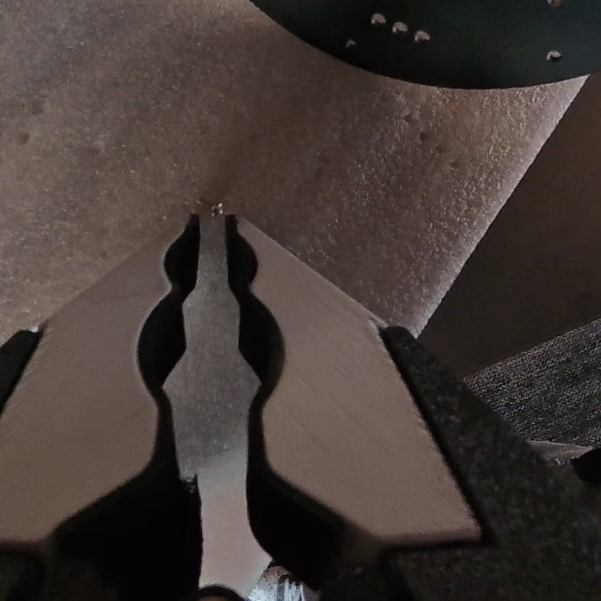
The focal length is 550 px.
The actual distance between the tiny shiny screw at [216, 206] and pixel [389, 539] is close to 0.109 meters.
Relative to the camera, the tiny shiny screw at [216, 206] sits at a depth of 0.155 meters.
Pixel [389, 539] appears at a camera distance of 0.067 meters.
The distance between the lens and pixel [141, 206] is 0.152 meters.
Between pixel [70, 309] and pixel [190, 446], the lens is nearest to pixel [70, 309].
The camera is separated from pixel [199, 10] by 0.172 meters.
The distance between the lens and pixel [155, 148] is 0.157 meters.
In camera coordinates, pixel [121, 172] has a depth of 0.154 meters.
